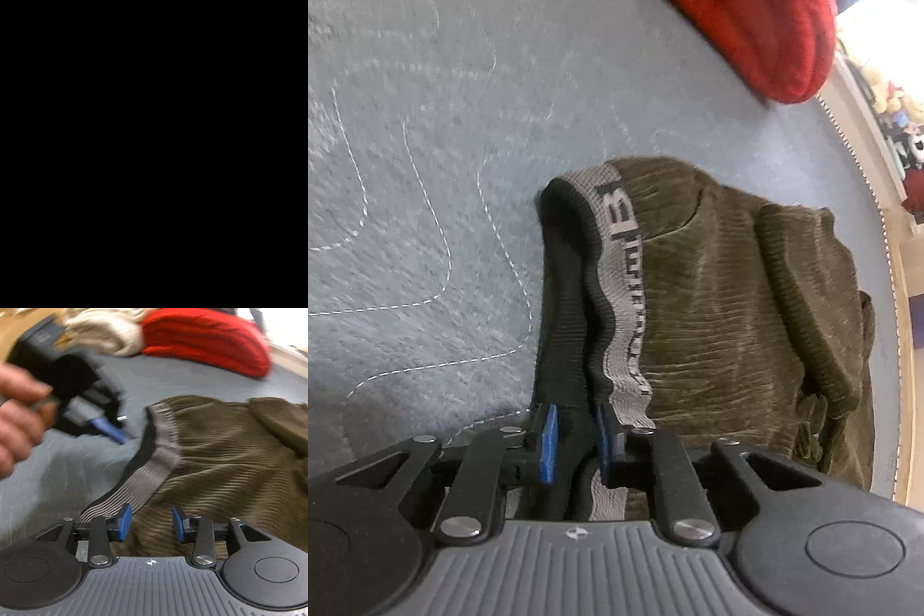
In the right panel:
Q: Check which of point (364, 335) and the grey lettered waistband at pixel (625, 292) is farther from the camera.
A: The grey lettered waistband at pixel (625, 292).
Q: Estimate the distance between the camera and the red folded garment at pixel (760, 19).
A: 44.2 cm.
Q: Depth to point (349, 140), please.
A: 15.9 cm.
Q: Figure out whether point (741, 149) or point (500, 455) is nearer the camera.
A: Point (500, 455).
